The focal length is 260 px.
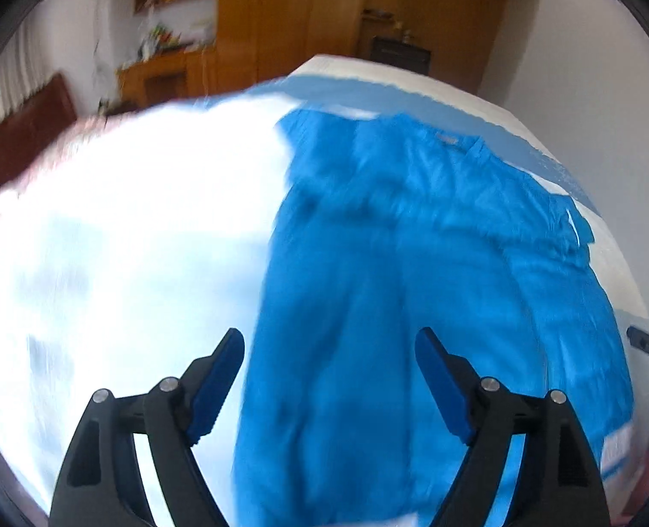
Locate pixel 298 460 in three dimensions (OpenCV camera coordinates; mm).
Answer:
(-14, 101, 105)

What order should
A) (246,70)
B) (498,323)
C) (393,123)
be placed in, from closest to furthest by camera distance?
1. (498,323)
2. (393,123)
3. (246,70)

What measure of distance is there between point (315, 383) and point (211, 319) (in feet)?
0.271

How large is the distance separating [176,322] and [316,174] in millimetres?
159

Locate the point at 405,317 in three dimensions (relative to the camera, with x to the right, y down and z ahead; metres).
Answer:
(0.053, 0.036, 0.163)

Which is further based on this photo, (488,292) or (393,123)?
(393,123)

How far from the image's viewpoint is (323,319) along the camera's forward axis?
0.156 metres

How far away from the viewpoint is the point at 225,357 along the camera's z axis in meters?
0.084

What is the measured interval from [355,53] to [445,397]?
6.913 ft

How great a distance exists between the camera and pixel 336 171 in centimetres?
22.0

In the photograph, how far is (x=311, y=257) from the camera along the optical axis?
0.181 m

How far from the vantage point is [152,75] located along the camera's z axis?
1450mm

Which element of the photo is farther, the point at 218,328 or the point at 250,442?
the point at 218,328

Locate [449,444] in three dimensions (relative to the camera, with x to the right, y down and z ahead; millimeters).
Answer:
(71, 103, 110)

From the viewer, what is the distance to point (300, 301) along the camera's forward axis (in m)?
0.160

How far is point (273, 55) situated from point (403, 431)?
7.056 ft

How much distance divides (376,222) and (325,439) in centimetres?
16.6

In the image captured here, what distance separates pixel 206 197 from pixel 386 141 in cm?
20.8

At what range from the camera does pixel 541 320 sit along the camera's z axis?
166mm

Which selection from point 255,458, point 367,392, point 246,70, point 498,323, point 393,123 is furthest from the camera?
point 246,70

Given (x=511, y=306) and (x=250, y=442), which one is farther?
(x=511, y=306)

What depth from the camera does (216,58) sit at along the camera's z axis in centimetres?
142.6

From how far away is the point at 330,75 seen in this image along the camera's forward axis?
562 millimetres
